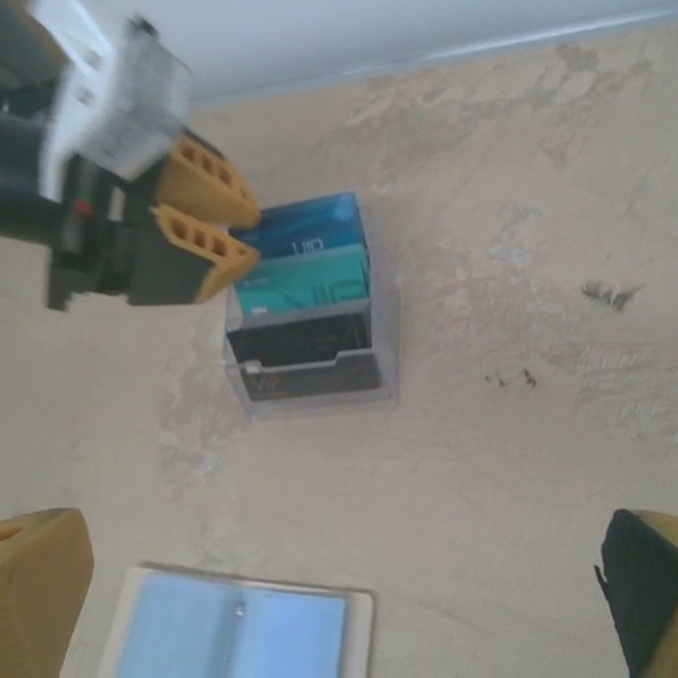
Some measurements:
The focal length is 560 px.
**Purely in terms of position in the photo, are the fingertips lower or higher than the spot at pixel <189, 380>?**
The fingertips are lower in the photo.

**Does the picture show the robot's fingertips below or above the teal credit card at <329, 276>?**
The robot's fingertips appear below the teal credit card at <329, 276> in the picture.

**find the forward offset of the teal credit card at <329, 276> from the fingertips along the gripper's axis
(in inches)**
Close to 10.4 in.

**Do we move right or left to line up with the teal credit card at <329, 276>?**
Looks like left.

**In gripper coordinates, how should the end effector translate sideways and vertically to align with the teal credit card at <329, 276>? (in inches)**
Move the gripper 0.5 in left and 2.1 in down.

